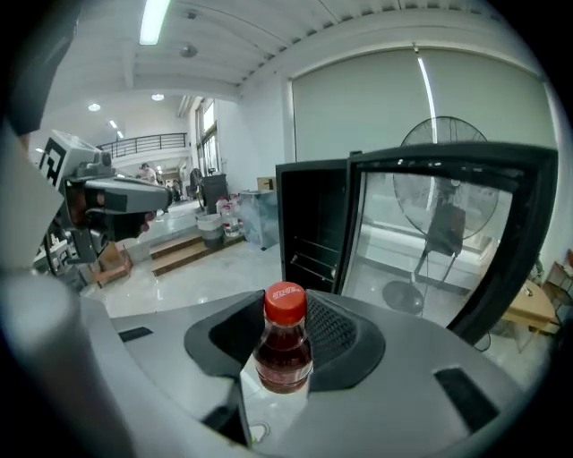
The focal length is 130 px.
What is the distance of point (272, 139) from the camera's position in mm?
1846

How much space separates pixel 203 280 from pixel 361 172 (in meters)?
1.660

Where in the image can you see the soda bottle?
[285,344]

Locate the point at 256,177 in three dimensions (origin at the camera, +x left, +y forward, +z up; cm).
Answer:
(53.8, 234.9, 87.5)

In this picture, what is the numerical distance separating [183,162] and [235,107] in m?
5.294

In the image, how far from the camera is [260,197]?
1.666 meters

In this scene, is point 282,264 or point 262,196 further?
point 262,196

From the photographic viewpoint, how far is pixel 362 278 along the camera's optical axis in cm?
37.8

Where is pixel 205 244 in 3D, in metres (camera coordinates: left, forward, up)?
(1.187, 1.811, -0.280)

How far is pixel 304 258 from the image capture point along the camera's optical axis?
828mm

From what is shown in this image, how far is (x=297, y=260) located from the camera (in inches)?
30.91

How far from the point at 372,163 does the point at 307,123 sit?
1.890 metres

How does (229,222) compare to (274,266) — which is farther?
(229,222)

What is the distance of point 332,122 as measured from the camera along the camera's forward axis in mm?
1398

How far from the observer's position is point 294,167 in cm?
52.3

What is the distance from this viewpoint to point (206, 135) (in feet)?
13.156

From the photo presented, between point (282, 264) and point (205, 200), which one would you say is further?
point (205, 200)

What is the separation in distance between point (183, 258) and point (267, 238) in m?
1.184
